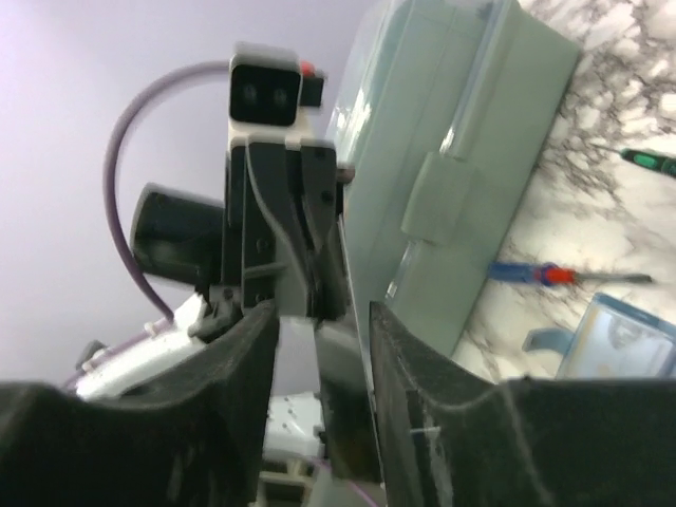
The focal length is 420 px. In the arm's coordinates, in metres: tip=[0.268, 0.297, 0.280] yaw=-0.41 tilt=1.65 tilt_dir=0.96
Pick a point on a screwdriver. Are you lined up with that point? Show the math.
Screwdriver: pixel (547, 275)
Where the gripper would land if lowered straight down: right of the image
Gap right in the image: about -0.063 m
Gap up in the image: about 0.187 m
Image right, in the arm's axes = (cos(yaw), sin(yaw)) = (cos(-0.41), sin(-0.41)) = (0.917, -0.399)
Image up, in the arm's axes = (-sin(yaw), cos(yaw)) = (0.399, 0.917)
Move = gap right * image right + gap up * image up = -0.063 * (0.917, -0.399) + 0.187 * (0.399, 0.917) = (0.017, 0.197) m
Goal = tip + move = (0.268, 0.297) + (0.017, 0.197) = (0.285, 0.494) m
Distance to move = sqrt(0.017^2 + 0.197^2) = 0.198 m
Lined up (within 0.02 m)? 0.198 >= 0.02, so no
